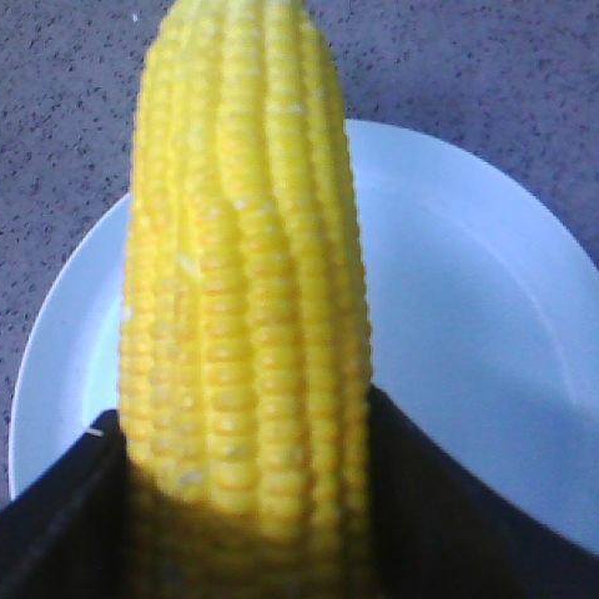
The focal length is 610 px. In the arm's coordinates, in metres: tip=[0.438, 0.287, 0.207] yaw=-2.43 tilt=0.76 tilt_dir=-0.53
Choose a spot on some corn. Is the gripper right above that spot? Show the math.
Corn: pixel (242, 287)
Spot straight below the gripper: (253, 453)
Offset right in the picture ~ 0.009 m
Offset up in the picture ~ 0.021 m
Picture right, in the arm's axes = (cos(yaw), sin(yaw)) = (cos(-2.43), sin(-2.43)) = (-0.757, -0.653)
Picture up, in the arm's axes = (-sin(yaw), cos(yaw)) = (0.653, -0.757)
Move = offset right * picture right + offset up * picture up = 0.009 * (-0.757, -0.653) + 0.021 * (0.653, -0.757) = (0.007, -0.022) m
Goal = tip + move = (0.438, 0.287) + (0.007, -0.022) = (0.445, 0.265) m
Distance to move = sqrt(0.007**2 + (-0.022)**2) = 0.023 m
Lined up (within 0.02 m)? 0.023 >= 0.02, so no
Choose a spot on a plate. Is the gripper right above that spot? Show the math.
Plate: pixel (492, 338)
Spot straight below the gripper: (253, 453)
Offset right in the picture ~ 0.050 m
Offset up in the picture ~ 0.037 m
Picture right, in the arm's axes = (cos(yaw), sin(yaw)) = (cos(-2.43), sin(-2.43)) = (-0.757, -0.653)
Picture up, in the arm's axes = (-sin(yaw), cos(yaw)) = (0.653, -0.757)
Move = offset right * picture right + offset up * picture up = 0.050 * (-0.757, -0.653) + 0.037 * (0.653, -0.757) = (-0.014, -0.061) m
Goal = tip + move = (0.438, 0.287) + (-0.014, -0.061) = (0.424, 0.226) m
Distance to move = sqrt((-0.014)**2 + (-0.061)**2) = 0.063 m
Lined up (within 0.02 m)? 0.063 >= 0.02, so no
